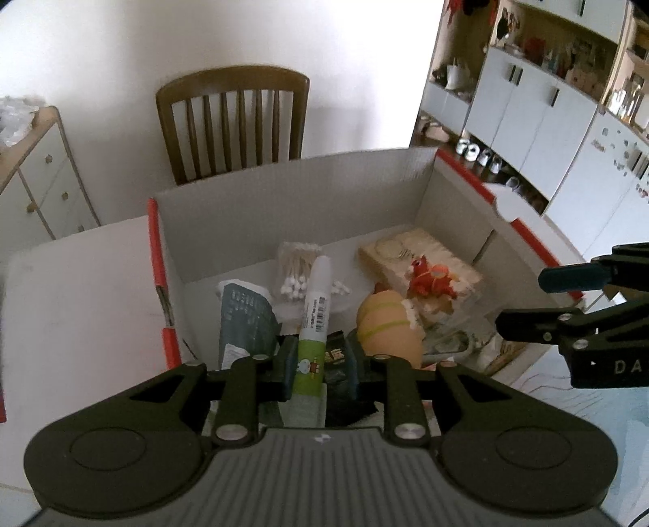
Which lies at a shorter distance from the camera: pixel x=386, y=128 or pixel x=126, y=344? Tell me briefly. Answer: Comparing pixel x=386, y=128 and pixel x=126, y=344, the smaller distance from the camera belongs to pixel x=126, y=344.
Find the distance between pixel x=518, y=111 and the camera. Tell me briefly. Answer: Relative to the camera, pixel x=518, y=111 sits at a depth of 160.3 centimeters.
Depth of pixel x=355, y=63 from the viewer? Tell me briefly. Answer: The camera sees pixel x=355, y=63 at a depth of 84.8 centimeters.
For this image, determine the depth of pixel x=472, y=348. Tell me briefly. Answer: Relative to the camera, pixel x=472, y=348 sits at a depth of 24.6 centimeters.
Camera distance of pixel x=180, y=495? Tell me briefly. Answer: In camera coordinates, pixel x=180, y=495 has a depth of 3.7 centimeters.
